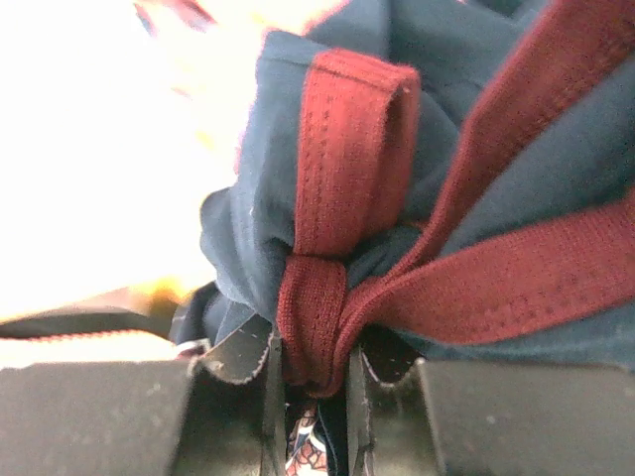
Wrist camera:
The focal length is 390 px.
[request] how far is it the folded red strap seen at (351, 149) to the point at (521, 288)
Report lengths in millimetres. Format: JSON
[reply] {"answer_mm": 57}
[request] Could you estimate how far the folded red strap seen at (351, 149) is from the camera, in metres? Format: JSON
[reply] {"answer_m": 0.102}
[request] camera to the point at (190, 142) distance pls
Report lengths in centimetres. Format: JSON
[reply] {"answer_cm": 24.3}
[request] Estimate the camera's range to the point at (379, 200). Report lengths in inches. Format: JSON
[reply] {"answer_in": 4.5}
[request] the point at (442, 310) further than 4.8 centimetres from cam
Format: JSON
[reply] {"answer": true}
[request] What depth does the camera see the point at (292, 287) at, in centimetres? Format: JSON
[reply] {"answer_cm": 10.8}
